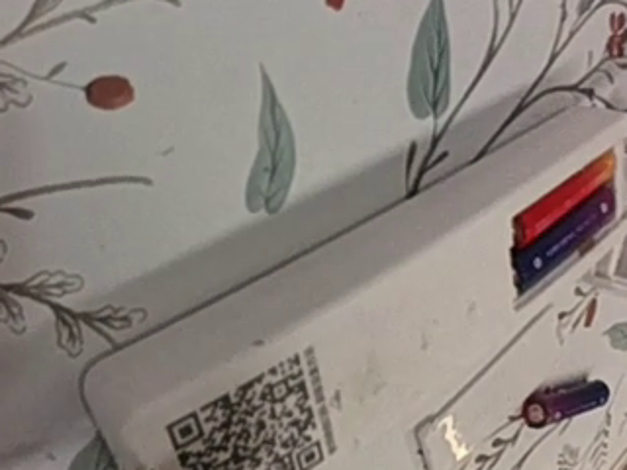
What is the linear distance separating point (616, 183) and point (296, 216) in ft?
0.31

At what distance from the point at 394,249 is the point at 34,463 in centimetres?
7.6

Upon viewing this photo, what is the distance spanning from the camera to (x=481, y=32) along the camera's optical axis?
14.9 centimetres

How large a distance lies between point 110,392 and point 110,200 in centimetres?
3.1

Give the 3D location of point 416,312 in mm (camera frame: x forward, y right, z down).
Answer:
(124, 19, 15)

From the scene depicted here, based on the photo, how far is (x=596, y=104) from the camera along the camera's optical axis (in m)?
0.19

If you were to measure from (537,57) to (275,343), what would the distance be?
108 millimetres

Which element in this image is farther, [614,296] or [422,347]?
[614,296]

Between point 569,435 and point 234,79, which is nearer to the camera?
point 234,79

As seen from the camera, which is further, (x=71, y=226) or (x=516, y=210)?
(x=516, y=210)

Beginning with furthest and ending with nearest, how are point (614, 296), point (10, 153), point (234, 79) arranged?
1. point (614, 296)
2. point (234, 79)
3. point (10, 153)

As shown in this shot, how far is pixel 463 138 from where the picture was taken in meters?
0.15

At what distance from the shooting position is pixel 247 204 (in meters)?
0.12

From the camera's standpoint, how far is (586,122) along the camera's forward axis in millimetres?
163

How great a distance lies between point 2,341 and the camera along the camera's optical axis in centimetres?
9.9

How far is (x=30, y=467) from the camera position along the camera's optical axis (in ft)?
0.35

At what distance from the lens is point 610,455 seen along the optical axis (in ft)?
0.86

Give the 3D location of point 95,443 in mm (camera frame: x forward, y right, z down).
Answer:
(114, -39, 39)

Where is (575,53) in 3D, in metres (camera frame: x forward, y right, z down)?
(0.175, 0.075, -0.050)

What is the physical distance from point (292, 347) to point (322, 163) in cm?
3.9

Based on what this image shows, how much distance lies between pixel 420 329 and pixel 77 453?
68mm

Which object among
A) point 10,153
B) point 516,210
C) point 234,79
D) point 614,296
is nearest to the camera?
point 10,153

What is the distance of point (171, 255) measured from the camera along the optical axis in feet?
0.38
